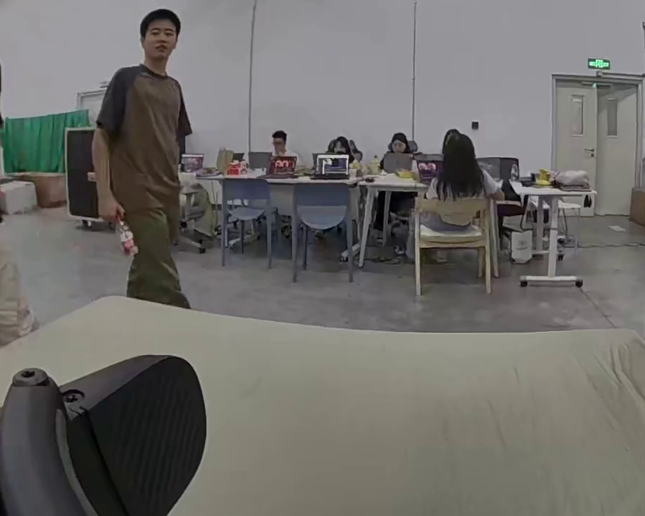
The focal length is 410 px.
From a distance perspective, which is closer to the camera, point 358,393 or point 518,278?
point 358,393

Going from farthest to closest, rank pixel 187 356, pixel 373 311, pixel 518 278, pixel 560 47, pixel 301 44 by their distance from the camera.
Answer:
pixel 301 44 > pixel 560 47 > pixel 518 278 > pixel 373 311 > pixel 187 356

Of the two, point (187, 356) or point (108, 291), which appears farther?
point (108, 291)

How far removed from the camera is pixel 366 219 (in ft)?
12.009

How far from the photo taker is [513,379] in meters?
0.979

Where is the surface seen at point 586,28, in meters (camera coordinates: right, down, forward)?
(3.813, -3.329, 4.481)

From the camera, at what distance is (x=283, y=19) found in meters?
5.777

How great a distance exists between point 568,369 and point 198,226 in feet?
13.864

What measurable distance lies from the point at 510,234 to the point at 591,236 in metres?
1.537

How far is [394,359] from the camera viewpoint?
116.0 centimetres

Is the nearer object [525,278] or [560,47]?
[525,278]

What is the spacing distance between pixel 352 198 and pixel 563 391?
102.43 inches

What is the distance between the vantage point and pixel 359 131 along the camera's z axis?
5.884 meters

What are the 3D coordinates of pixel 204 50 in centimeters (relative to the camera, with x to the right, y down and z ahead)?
(-216.8, -332.6, 628.7)

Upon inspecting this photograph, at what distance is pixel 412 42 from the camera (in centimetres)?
532.1

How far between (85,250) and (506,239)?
4599 millimetres

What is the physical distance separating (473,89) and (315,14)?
2.730m

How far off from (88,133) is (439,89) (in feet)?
16.192

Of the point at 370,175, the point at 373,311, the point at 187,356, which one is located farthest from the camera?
the point at 370,175

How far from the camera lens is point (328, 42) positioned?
18.599ft

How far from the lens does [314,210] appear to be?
3.298 meters

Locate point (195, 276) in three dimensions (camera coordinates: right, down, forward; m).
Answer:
(-1.103, 0.190, 3.551)

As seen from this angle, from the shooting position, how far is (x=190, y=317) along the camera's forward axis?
149.5 centimetres
